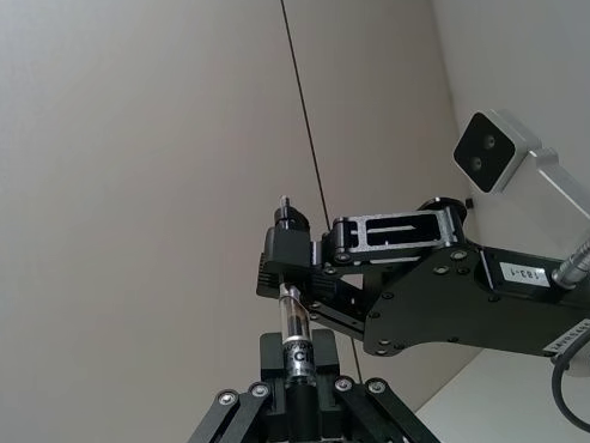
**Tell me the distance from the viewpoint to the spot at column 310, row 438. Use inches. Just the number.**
6

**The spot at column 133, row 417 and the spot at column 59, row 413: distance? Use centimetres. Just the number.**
6

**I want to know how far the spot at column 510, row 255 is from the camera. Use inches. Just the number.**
8

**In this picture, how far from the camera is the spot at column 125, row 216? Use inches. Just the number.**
16

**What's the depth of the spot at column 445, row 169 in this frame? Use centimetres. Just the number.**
82

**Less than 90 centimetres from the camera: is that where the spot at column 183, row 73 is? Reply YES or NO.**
YES

